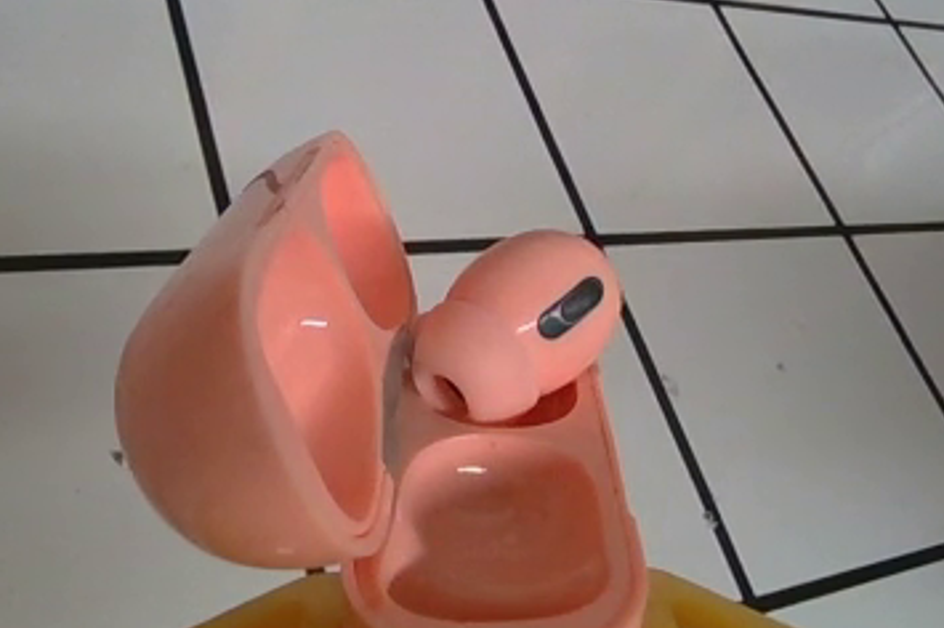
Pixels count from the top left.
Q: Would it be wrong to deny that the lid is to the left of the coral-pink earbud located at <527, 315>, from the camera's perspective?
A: yes
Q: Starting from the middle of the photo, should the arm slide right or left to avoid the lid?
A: right
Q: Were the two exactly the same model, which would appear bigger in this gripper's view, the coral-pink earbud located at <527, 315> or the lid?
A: the lid
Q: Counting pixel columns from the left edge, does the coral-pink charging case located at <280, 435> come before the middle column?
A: yes
